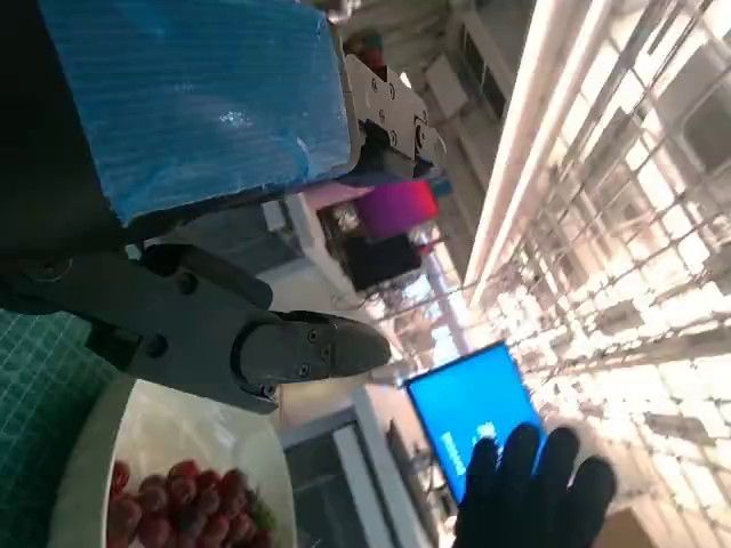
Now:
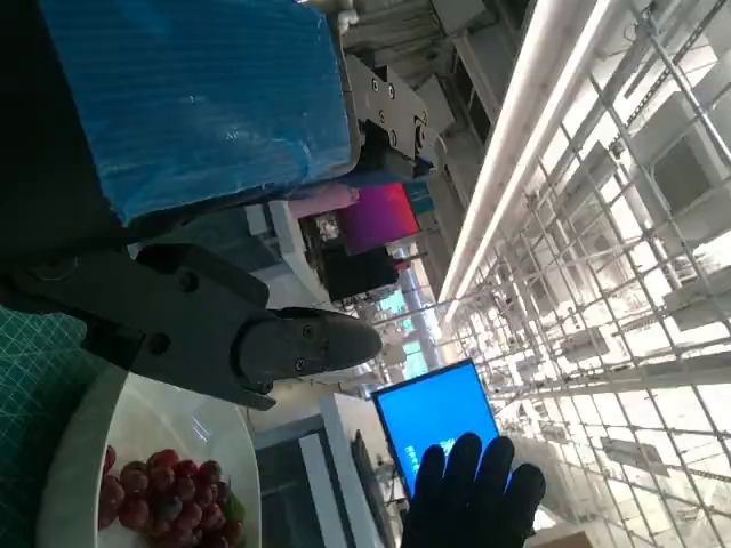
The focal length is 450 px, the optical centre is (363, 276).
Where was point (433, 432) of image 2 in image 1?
[470, 417]
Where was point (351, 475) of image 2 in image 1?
[388, 466]
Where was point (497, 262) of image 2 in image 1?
[521, 239]
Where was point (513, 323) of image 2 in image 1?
[542, 301]
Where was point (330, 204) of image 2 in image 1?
[346, 195]
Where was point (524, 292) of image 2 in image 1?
[552, 268]
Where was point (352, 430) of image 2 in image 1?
[386, 421]
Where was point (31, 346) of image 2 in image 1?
[31, 359]
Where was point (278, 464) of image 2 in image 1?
[314, 457]
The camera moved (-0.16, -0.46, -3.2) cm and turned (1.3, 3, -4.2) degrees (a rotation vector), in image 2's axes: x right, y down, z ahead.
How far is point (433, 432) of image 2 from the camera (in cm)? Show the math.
Match in image 1: (470, 417)
Lens distortion: small
Without the rotation = (470, 417) rotated by (-1.3, -3, 4.2) degrees = (435, 433)
Shift in x = 435 − 433 = 2 px, too small to triangulate
Depth by eye ≈ 139.4 cm
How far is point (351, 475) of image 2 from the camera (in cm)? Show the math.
Match in image 1: (388, 466)
Lens distortion: small
Without the rotation = (388, 466) rotated by (-1.3, -3, 4.2) degrees = (350, 478)
Shift in y = 478 − 475 = 3 px, too small to triangulate
Depth by eye ≈ 120.4 cm
